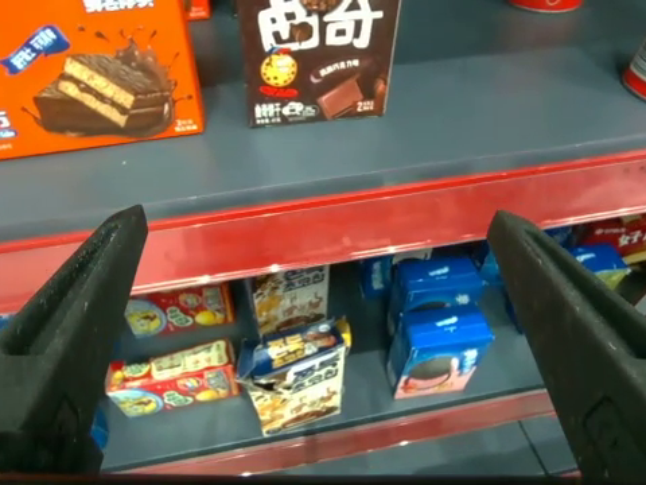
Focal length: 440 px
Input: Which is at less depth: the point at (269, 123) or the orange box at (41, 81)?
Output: the orange box at (41, 81)
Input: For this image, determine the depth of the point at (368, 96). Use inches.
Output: 11.0 inches
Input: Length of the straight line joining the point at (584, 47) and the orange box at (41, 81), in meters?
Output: 0.398 meters
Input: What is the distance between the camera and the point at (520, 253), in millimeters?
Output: 111 millimeters
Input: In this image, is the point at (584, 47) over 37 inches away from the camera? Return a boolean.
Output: false
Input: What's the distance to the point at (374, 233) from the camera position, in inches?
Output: 10.1 inches
